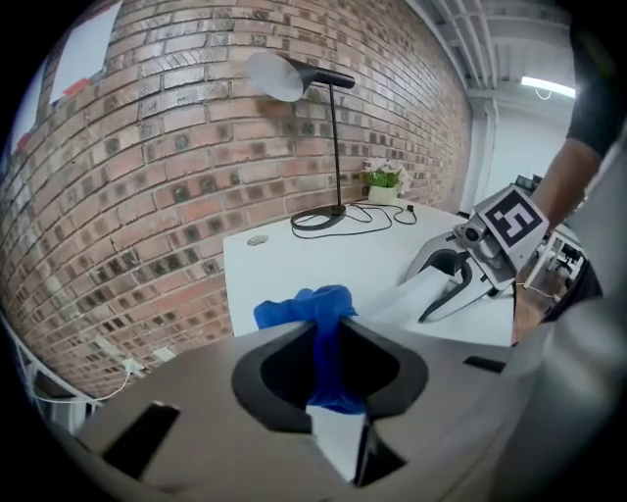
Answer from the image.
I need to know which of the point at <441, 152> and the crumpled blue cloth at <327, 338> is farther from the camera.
the point at <441, 152>
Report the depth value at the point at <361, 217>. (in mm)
about 487 mm
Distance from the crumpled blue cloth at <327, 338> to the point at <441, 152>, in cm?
about 172.0 cm
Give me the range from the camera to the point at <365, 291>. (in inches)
about 8.6 in
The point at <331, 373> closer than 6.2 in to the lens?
yes
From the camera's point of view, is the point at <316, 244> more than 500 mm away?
no
